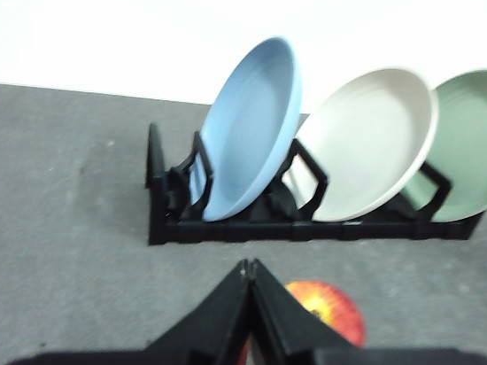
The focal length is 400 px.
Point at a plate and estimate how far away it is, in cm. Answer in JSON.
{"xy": [249, 128], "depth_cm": 44.9}
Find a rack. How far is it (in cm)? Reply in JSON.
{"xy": [273, 217], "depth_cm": 46.8}
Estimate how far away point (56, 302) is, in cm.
32.0
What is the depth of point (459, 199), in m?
0.48
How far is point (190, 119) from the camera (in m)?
0.69
